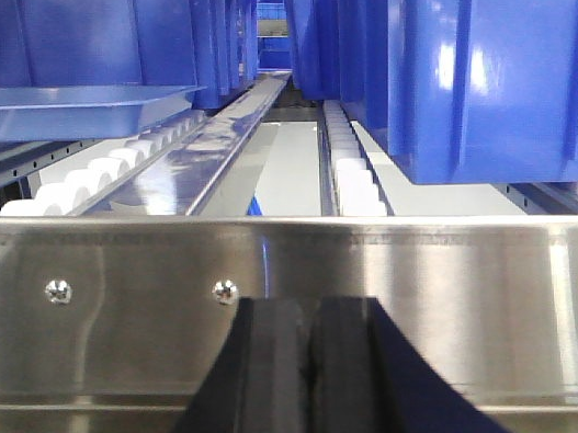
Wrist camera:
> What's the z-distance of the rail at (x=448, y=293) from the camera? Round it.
20 centimeters
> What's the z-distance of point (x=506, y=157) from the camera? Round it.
31 centimeters
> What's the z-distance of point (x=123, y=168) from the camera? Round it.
39 centimeters
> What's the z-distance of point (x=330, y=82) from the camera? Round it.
75 centimeters
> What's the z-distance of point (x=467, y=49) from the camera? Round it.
28 centimeters
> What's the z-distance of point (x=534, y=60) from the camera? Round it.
29 centimeters
